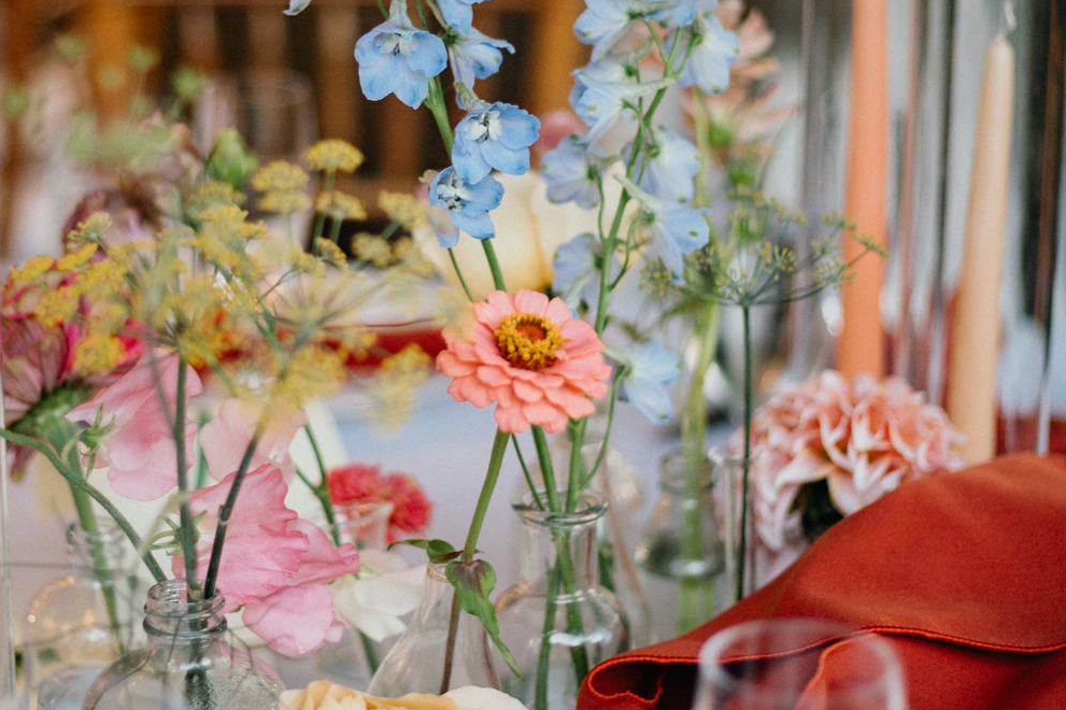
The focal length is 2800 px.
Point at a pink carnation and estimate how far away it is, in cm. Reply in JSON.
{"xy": [842, 448], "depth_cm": 101.6}
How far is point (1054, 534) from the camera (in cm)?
93.4
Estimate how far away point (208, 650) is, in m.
0.850
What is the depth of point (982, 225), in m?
1.073
